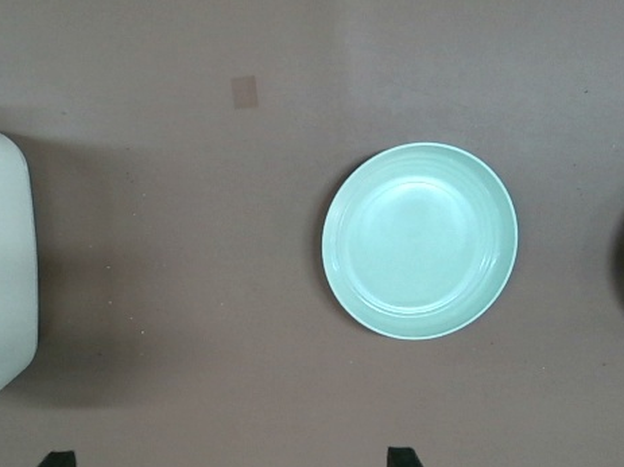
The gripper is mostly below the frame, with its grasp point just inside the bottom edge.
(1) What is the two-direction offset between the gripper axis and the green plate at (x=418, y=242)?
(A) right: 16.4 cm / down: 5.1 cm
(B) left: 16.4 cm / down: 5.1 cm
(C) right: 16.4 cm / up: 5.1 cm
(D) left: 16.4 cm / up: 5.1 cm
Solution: (C)
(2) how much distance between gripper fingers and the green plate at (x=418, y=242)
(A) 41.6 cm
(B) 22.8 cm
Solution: (A)
